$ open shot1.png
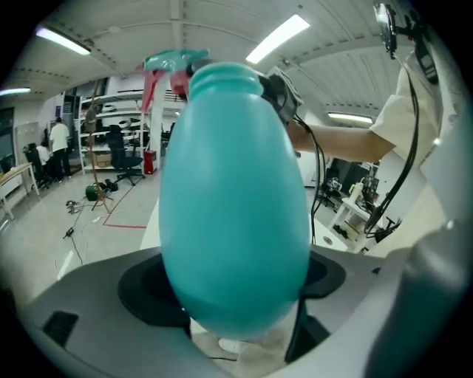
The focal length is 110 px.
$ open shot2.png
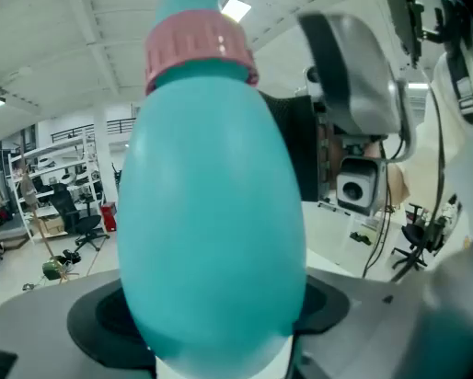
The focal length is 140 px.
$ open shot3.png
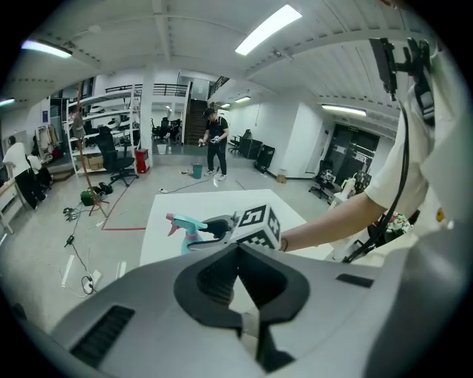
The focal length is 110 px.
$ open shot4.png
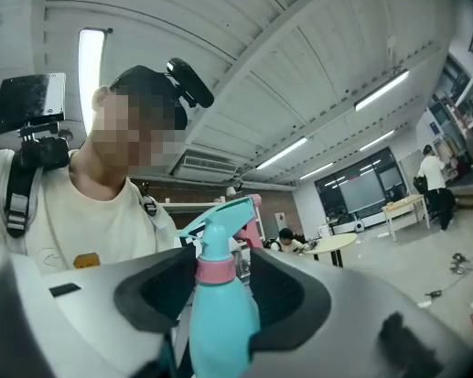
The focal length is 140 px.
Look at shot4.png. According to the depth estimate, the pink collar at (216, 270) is 3.6 inches from the camera.
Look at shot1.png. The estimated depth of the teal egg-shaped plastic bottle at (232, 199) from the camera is 1.8 inches.
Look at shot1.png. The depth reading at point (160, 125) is 95.2 inches.
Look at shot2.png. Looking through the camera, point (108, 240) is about 71.0 inches away.
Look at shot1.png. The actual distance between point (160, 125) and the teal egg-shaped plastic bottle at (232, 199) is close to 141.3 inches.
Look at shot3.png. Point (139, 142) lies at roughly 90.0 inches from the camera.
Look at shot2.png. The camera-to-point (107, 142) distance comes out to 86.0 inches.
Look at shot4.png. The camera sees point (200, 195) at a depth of 138.4 inches.
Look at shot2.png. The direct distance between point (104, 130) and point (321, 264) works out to 156.4 inches.
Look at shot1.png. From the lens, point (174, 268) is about 2.2 inches away.
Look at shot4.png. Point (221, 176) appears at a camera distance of 141.7 inches.
